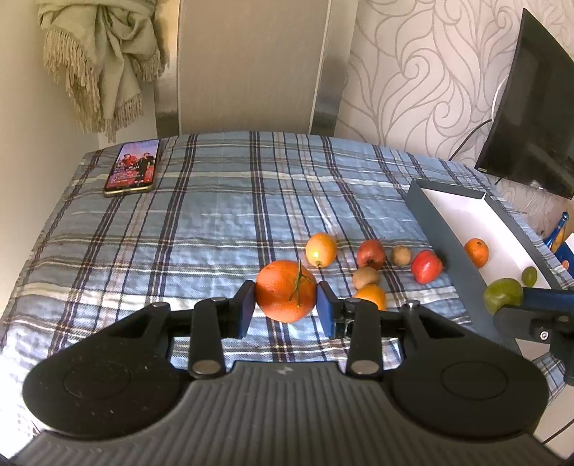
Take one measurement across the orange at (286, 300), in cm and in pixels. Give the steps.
Physical span: about 3.5 cm
Opposite edges: (286, 260), (286, 323)
Apparent span = 323 - 260 = 63 px
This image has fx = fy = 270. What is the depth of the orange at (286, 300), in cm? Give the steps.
Distance from the camera = focal length * physical span / apparent span = 270 * 3.5 / 63 = 15.0 cm
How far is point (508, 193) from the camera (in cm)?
79.0
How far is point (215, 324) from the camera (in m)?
0.08
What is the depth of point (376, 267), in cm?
25.9
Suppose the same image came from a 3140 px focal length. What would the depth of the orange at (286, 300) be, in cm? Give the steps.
Distance from the camera = focal length * physical span / apparent span = 3140 * 3.5 / 63 = 174.4 cm
